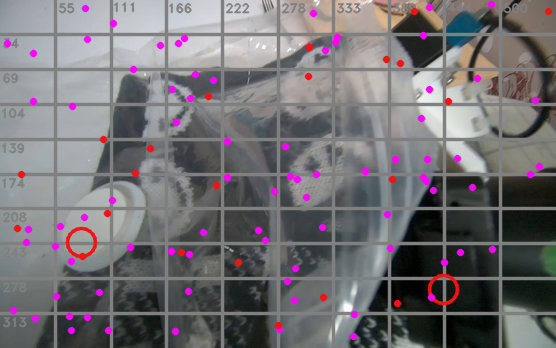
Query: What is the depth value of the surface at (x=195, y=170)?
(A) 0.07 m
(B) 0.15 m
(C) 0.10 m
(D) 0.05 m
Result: (B) 0.15 m
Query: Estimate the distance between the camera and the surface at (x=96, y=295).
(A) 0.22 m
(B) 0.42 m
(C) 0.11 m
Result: (C) 0.11 m
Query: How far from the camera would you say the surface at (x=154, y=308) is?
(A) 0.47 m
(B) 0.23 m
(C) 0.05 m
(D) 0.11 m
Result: (D) 0.11 m
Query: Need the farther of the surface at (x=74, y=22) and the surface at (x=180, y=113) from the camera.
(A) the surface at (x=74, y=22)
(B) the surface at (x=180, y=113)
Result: (A) the surface at (x=74, y=22)
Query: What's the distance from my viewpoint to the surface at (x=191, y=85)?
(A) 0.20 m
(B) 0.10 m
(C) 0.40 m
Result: (A) 0.20 m
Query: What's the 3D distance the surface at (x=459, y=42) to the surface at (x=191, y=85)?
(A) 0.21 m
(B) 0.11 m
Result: (A) 0.21 m
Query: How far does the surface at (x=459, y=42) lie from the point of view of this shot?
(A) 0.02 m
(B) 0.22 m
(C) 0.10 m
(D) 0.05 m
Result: (C) 0.10 m
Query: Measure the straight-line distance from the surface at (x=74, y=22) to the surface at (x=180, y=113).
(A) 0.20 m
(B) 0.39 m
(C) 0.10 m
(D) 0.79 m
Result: (A) 0.20 m
